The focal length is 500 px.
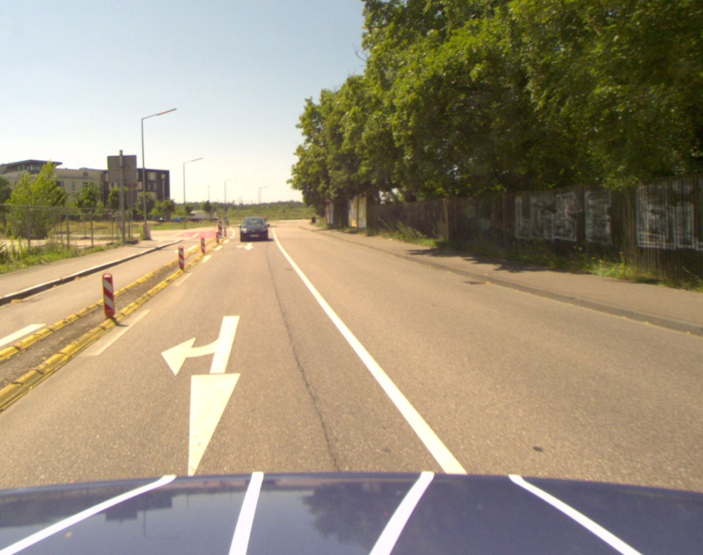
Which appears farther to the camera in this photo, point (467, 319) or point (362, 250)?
point (362, 250)

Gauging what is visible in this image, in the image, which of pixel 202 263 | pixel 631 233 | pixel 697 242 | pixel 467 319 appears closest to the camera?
pixel 467 319

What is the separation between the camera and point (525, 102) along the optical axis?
42.6 feet

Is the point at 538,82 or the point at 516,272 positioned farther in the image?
the point at 516,272

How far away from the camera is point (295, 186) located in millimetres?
47699

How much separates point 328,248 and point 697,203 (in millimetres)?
15418

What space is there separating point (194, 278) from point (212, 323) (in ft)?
19.9

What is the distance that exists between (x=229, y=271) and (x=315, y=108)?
31802mm

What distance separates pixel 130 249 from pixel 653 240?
20.9 m

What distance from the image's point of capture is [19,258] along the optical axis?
14.5 meters

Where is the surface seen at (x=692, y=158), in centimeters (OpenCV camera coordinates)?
(581, -216, 992)

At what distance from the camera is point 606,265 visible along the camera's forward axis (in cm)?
1237

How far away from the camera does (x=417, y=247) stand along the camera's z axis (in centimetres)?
2163

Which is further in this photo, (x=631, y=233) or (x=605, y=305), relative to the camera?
(x=631, y=233)

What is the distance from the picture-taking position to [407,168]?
16.8 m

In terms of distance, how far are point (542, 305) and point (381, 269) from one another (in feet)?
20.0

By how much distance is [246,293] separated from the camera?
1072 centimetres

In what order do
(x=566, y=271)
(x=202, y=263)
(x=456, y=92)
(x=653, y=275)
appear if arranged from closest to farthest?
1. (x=653, y=275)
2. (x=566, y=271)
3. (x=456, y=92)
4. (x=202, y=263)

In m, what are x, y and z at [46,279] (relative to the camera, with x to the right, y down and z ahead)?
(-8.50, 0.12, 12.73)

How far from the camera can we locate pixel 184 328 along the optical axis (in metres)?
7.54

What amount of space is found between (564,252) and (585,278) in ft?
6.52

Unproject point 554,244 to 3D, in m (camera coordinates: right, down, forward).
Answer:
(5.10, -0.94, 14.29)

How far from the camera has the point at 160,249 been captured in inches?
966
